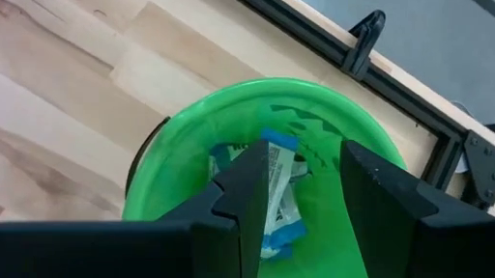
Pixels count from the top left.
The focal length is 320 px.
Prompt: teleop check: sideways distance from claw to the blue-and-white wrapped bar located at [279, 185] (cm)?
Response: Left 1.3 centimeters.

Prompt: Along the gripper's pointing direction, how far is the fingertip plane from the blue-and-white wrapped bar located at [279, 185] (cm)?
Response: 11.1 centimeters.

